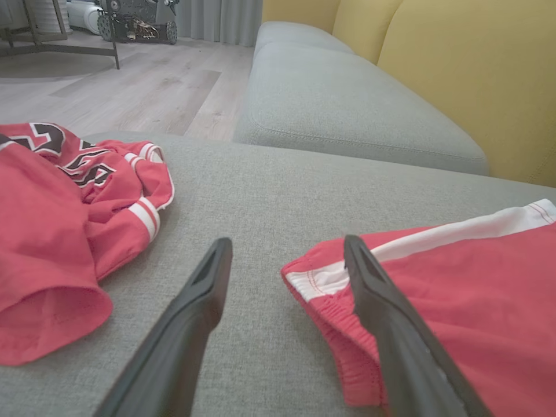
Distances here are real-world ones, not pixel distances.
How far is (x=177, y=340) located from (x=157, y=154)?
0.922 ft

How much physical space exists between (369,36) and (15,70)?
6.731 ft

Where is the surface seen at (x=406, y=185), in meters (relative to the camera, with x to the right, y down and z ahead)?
(0.157, -0.029, 0.340)

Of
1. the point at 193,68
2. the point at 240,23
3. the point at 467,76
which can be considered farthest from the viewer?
the point at 240,23

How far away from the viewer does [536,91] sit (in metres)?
0.563

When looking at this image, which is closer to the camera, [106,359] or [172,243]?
[106,359]

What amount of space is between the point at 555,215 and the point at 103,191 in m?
0.440

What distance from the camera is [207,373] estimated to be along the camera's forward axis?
14.8 cm

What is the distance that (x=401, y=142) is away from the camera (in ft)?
1.876

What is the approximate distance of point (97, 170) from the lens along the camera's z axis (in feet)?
0.809

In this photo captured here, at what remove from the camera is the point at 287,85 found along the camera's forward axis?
2.360 ft

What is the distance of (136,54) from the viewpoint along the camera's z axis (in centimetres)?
234.0

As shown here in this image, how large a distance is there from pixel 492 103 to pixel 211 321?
85.6cm

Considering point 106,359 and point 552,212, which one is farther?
point 552,212

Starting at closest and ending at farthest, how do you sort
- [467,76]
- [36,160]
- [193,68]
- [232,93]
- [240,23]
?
[36,160] < [467,76] < [232,93] < [193,68] < [240,23]

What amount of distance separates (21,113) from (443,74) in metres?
1.660

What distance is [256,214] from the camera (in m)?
0.257

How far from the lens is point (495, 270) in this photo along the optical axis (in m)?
0.210

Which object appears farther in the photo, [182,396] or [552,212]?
[552,212]

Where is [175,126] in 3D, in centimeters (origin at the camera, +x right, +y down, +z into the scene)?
(-46.6, -37.3, 131.0)

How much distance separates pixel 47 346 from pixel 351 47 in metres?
2.127

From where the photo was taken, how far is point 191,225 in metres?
0.237

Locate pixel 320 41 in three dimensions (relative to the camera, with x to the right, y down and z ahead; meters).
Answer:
(0.261, -1.019, 1.739)
